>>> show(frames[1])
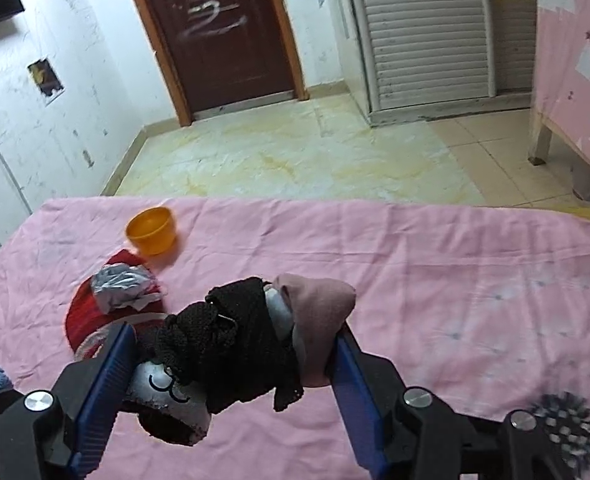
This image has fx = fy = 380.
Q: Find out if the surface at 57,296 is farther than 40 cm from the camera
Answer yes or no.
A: No.
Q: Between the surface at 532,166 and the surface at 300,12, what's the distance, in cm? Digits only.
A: 160
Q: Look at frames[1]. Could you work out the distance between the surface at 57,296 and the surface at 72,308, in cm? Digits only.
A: 5
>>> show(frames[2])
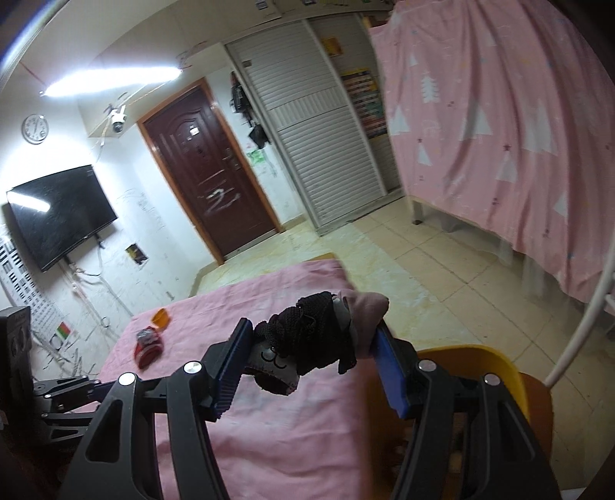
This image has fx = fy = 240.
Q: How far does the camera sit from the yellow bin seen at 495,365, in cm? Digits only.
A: 21
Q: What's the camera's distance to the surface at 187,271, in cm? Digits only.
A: 244
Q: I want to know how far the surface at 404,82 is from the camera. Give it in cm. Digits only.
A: 101
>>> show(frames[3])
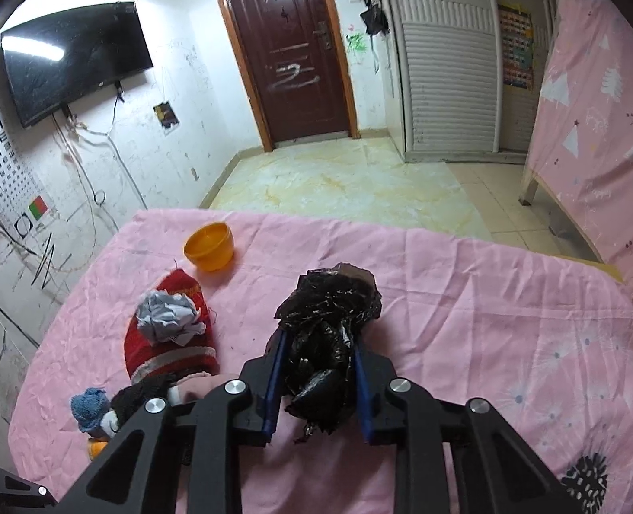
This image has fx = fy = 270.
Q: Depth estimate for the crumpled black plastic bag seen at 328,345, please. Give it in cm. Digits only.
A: 10
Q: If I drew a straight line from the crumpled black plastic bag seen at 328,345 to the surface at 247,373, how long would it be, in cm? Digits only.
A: 3
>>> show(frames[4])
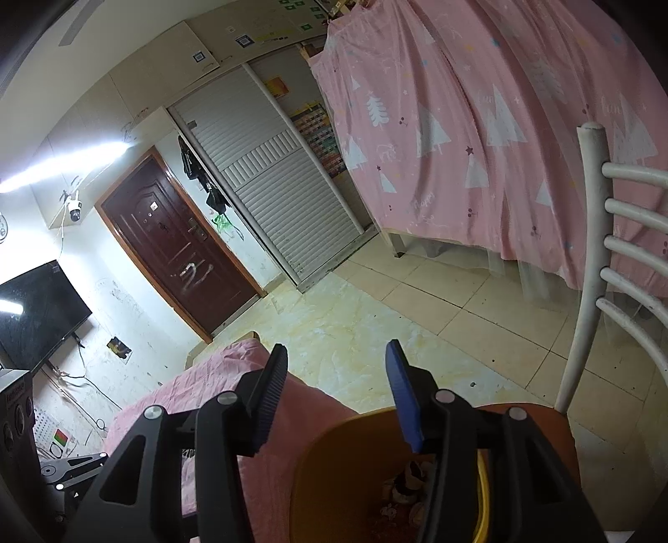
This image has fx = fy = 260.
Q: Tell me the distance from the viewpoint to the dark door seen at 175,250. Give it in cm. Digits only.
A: 224
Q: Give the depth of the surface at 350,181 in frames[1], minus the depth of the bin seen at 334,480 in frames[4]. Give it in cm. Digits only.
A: 137
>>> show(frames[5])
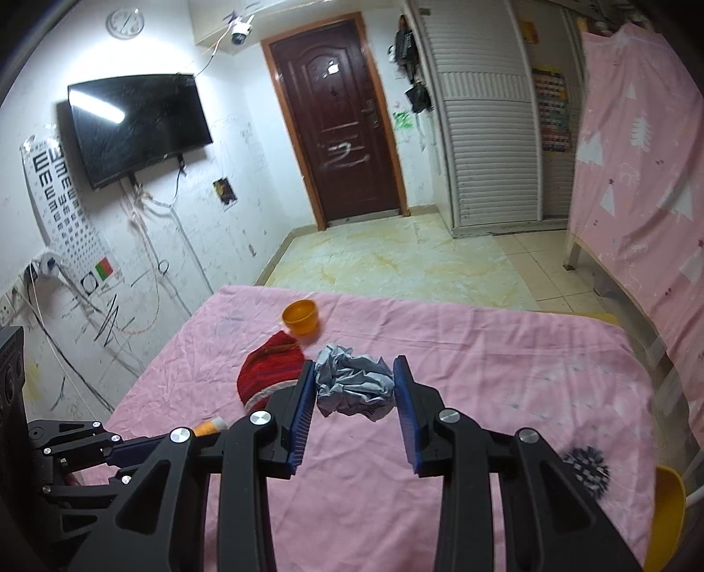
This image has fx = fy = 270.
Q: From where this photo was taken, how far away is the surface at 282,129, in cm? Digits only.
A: 201
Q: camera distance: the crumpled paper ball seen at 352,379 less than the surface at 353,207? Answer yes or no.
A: Yes.
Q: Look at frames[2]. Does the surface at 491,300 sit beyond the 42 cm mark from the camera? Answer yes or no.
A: Yes.
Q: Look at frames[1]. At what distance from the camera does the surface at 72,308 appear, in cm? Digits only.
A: 23
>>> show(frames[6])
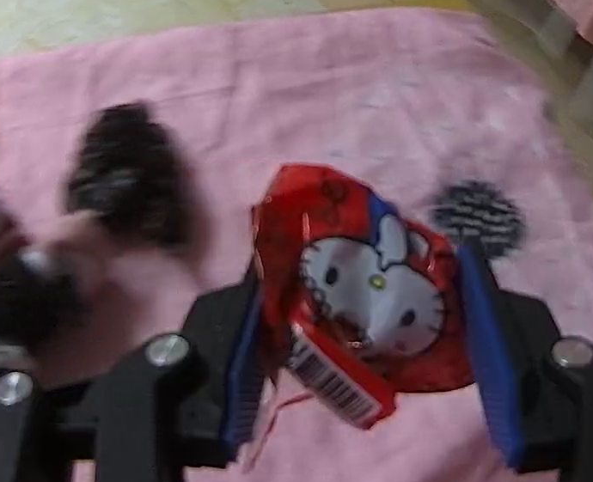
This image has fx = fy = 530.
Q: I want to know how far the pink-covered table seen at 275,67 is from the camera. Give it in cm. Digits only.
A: 30
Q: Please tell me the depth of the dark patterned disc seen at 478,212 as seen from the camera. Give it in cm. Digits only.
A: 27
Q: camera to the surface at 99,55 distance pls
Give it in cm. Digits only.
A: 29
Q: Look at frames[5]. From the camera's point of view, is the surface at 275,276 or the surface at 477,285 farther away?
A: surface at 275,276
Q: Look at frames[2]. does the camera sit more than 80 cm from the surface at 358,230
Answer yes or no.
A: Yes.
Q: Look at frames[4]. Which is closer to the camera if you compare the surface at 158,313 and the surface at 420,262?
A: surface at 420,262
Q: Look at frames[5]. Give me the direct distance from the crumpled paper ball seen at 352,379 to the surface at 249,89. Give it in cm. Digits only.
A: 269
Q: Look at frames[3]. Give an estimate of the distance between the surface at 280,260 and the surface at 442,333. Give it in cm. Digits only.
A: 12
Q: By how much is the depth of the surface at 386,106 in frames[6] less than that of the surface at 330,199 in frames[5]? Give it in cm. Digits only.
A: 217
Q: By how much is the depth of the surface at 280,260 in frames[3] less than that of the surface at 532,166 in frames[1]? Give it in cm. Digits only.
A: 131
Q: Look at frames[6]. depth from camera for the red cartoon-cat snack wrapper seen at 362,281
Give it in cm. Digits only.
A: 11
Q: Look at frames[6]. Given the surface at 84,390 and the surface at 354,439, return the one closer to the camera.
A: surface at 84,390
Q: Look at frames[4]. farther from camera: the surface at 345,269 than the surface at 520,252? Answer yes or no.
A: Yes.
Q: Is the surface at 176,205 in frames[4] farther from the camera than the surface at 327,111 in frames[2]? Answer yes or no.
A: Yes.
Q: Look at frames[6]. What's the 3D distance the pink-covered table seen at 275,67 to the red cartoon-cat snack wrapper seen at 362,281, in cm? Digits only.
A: 22
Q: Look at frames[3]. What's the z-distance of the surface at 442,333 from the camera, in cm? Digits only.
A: 13
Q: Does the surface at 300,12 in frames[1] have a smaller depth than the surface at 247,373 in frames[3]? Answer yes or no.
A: No.
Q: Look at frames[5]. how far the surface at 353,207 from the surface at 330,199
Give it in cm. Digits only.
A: 24
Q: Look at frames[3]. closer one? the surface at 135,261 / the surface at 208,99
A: surface at 135,261
